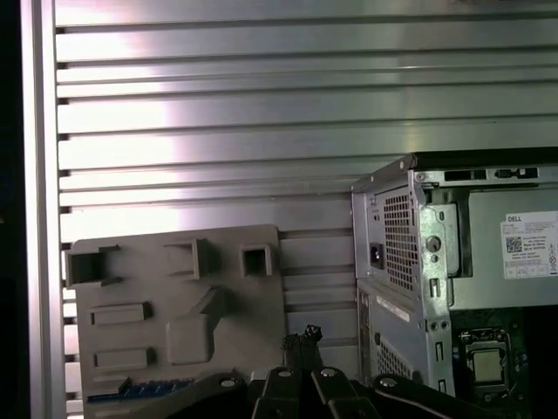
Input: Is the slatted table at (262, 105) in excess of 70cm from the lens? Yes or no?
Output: No
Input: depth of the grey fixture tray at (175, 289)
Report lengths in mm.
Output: 363mm
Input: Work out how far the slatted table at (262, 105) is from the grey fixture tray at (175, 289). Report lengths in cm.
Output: 22.0cm
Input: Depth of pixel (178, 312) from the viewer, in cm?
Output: 36.3cm
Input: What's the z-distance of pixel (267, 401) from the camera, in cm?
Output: 9.7cm
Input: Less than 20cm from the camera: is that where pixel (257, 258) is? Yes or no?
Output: No
